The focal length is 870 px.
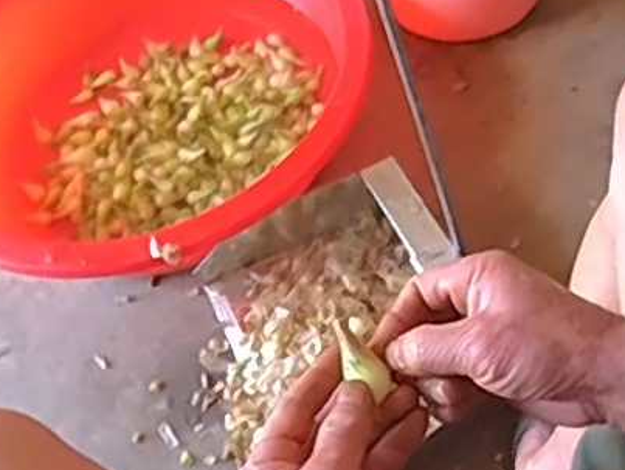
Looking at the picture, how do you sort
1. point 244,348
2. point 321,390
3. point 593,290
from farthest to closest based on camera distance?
point 244,348, point 593,290, point 321,390

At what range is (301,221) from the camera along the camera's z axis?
106.4cm

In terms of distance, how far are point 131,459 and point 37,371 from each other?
15.4cm

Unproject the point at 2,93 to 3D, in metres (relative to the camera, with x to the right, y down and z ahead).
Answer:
(-0.384, -0.178, 1.128)

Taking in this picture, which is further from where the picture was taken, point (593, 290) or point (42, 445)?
point (593, 290)

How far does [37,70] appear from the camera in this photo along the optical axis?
1.163 metres

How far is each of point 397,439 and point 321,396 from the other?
0.045 metres

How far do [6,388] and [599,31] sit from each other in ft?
2.900

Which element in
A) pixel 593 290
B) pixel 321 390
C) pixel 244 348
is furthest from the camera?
pixel 244 348

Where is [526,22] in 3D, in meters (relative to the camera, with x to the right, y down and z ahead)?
(0.306, -0.304, 1.204)

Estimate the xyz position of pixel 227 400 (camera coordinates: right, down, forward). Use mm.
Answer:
(-89, 176, 970)

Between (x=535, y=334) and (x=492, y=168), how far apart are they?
706 mm

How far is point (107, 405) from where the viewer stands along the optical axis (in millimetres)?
992

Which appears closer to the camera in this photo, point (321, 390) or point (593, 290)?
point (321, 390)

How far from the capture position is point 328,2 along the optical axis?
3.635 feet

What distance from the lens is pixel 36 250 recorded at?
0.939 m

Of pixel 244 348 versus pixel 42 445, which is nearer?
pixel 42 445

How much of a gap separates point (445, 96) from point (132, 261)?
1.600ft

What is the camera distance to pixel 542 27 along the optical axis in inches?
47.36

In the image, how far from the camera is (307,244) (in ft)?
3.434

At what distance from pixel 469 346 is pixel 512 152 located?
70.8 centimetres

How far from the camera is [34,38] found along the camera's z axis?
1.150 m

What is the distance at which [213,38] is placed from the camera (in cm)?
121.4
